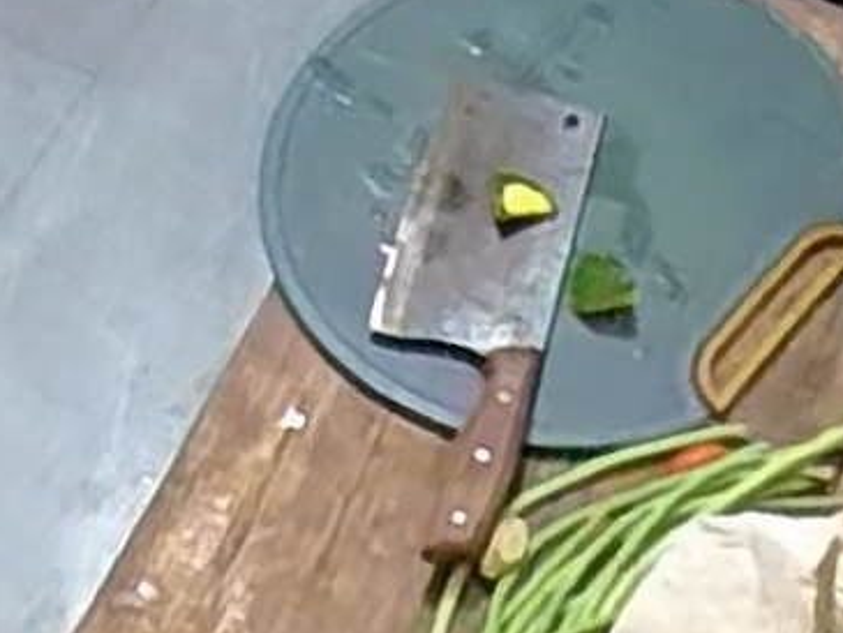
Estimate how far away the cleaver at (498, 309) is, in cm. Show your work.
Opposite edges: (537, 91), (422, 554)
Physical size ≈ 25.4 cm
Size in pixels = √((537 - 422)² + (554 - 91)²) = 477 px
Focal length ≈ 1650 px
Depth = focal length · physical size / size in pixels = 1650 · 25.4 / 477 = 87.9 cm
